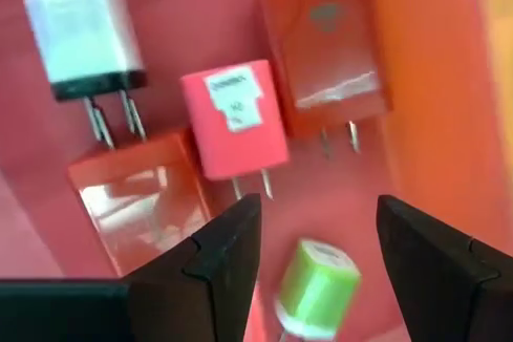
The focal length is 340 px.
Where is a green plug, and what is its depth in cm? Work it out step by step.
Location: (316, 286)
Opposite edges: (281, 282), (346, 310)
Apparent size = √((346 - 281)² + (310 - 282)²) = 71 px
Physical size ≈ 3.2 cm
Distance = focal length · physical size / apparent size = 340 · 3.2 / 71 = 15.3 cm
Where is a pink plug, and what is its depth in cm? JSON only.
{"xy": [235, 119], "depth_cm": 11.8}
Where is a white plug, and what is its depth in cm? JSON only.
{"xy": [83, 41], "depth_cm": 10.7}
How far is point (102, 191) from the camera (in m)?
0.122
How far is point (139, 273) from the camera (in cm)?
6.0
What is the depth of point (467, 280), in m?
0.061
